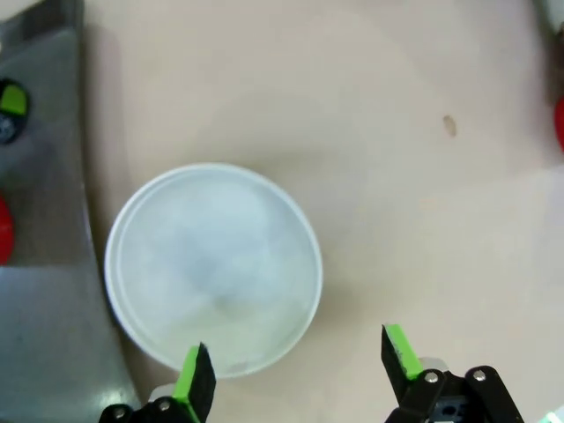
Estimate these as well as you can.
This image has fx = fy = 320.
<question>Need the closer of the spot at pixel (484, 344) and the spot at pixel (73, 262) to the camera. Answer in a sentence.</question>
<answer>The spot at pixel (73, 262) sits closer.</answer>
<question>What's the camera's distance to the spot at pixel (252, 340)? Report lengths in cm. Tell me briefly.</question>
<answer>18.5 cm or so.</answer>
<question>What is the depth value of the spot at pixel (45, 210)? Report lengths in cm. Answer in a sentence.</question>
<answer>That's 18.0 cm.</answer>
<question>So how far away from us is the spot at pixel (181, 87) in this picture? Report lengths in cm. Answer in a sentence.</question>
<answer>That's 17.2 cm.</answer>
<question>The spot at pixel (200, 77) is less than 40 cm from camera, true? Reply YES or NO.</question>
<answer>YES</answer>
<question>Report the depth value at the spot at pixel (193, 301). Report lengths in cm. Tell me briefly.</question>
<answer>About 19.0 cm.</answer>
